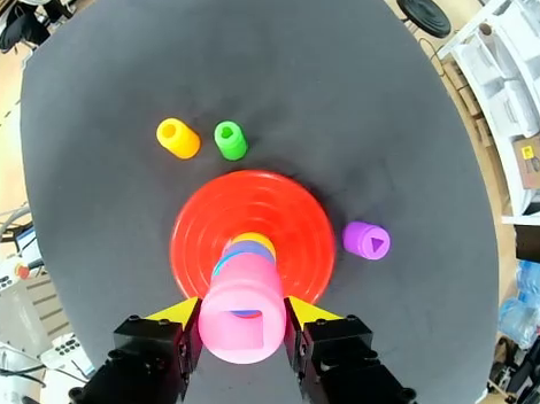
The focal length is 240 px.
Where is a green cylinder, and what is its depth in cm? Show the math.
Pixel: (231, 140)
Opposite edges: (217, 146), (242, 134)
Apparent size = sqrt((242 - 217)^2 + (146 - 134)^2) = 28 px
Real size ≈ 2.5 cm
Distance from the camera = focal length * real size / apparent size = 240 * 2.5 / 28 = 21.4 cm
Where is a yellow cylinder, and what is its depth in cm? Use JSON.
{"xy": [175, 134], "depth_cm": 20.7}
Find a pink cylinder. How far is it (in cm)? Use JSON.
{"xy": [244, 309], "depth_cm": 8.1}
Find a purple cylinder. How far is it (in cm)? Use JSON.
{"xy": [365, 240], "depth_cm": 20.3}
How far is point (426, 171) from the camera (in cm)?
24.7
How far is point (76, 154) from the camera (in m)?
0.269
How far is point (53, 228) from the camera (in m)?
0.271
